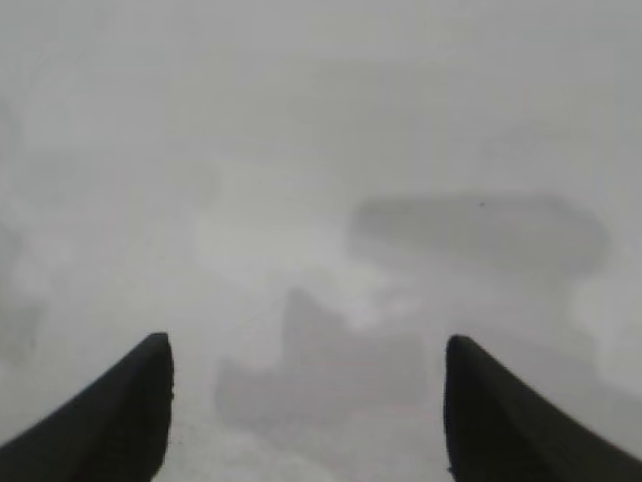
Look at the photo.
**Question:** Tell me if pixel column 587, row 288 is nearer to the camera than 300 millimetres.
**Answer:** yes

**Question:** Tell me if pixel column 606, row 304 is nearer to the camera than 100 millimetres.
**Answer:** no

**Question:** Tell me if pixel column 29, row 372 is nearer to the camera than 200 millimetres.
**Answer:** no

